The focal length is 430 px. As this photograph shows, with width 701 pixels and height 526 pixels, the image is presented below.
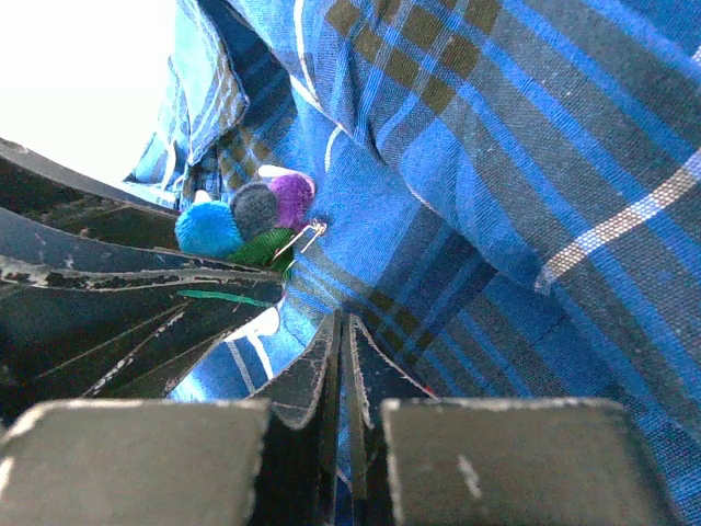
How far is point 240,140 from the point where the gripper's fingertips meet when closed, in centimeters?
9.3

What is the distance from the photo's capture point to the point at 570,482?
3.0cm

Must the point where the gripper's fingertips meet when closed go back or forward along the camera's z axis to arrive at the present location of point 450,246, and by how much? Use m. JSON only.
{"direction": "back", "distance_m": 0.037}

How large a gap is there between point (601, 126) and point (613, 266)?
0.022 metres

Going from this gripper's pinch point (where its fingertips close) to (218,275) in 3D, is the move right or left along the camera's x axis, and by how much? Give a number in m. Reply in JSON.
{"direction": "left", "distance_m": 0.035}

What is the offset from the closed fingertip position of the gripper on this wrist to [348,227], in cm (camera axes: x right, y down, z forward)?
(0.2, -3.2, -1.7)

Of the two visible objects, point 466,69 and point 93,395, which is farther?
point 93,395

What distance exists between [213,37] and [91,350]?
127 millimetres

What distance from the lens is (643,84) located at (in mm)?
61

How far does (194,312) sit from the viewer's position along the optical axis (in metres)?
0.124

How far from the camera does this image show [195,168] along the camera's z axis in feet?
0.684

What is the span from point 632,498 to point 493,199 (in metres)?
0.059

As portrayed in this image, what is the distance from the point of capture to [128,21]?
321 millimetres

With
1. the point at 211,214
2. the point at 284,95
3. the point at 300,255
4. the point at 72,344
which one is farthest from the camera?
the point at 284,95

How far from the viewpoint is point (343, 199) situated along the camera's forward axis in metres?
0.132

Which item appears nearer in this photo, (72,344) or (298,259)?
(72,344)

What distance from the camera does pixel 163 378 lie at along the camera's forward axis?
0.127 metres

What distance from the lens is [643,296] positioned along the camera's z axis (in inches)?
2.47

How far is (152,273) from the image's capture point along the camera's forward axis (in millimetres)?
105

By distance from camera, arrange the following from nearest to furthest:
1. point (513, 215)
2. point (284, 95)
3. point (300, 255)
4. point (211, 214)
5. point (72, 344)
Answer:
1. point (513, 215)
2. point (72, 344)
3. point (211, 214)
4. point (300, 255)
5. point (284, 95)

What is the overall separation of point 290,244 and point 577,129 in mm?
92

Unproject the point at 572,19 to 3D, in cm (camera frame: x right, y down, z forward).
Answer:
(3.5, -3.9, 6.7)

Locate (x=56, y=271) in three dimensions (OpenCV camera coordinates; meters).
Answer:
(-0.057, 0.001, 0.083)

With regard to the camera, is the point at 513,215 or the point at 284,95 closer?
the point at 513,215

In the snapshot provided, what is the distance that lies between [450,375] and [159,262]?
0.083 m

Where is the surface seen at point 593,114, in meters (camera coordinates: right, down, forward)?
(0.038, -0.023, 0.066)
